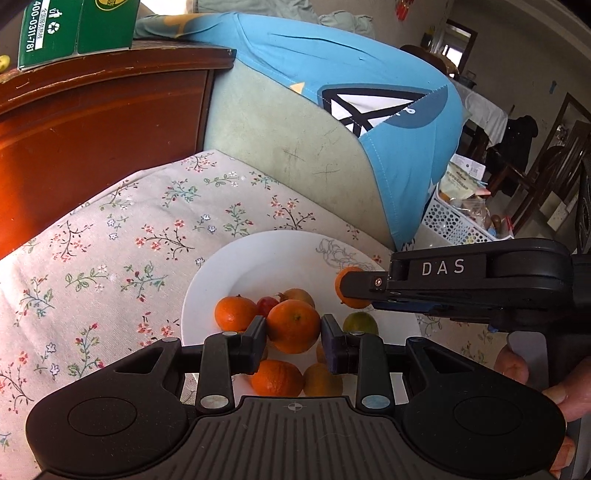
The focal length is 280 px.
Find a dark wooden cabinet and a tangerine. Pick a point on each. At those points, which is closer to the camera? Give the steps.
Dark wooden cabinet: at (92, 122), depth ≈ 20.2 cm
Tangerine: at (294, 325), depth ≈ 14.1 cm
Depths: 14.1 < 20.2
Closer to the camera: tangerine
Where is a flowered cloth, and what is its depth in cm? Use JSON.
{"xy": [110, 228], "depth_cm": 23.3}
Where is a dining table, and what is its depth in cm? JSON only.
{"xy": [484, 110], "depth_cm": 158.6}
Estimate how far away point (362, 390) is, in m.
0.066
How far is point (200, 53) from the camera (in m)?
0.248
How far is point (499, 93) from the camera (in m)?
2.800
